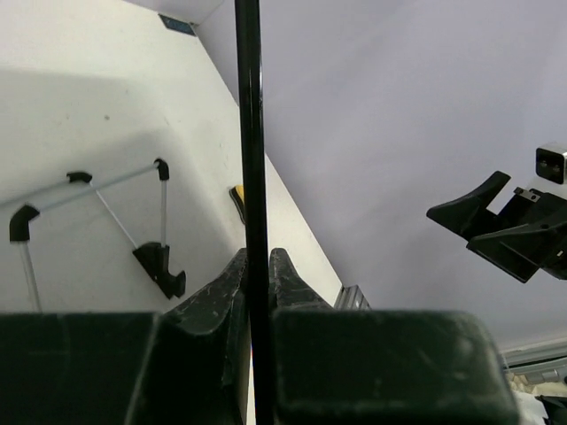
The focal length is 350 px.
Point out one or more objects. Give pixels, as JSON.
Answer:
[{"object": "yellow eraser", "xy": [237, 202]}, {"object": "small black wire stand", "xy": [97, 212]}]

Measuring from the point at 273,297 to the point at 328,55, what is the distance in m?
0.757

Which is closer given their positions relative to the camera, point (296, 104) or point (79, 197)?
point (79, 197)

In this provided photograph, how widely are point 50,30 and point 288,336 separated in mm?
548

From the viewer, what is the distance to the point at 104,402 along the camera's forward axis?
3.0cm

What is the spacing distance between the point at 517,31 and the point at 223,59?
23.50 inches

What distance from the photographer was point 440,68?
0.686m

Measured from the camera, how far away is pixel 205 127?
644 millimetres

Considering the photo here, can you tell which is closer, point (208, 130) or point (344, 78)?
point (208, 130)

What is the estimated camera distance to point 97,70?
47.0 cm

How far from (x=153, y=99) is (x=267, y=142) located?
34.3 centimetres

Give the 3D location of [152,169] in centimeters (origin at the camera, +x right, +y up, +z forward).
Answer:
(-17.0, 6.4, 47.6)

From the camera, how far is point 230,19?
2.577 ft

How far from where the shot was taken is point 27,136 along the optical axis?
348 millimetres

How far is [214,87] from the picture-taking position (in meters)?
0.745

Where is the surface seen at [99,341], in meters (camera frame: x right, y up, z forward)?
(-0.017, -0.012, 0.033)

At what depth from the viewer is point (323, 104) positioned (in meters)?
0.777

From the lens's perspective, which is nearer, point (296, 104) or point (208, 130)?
point (208, 130)
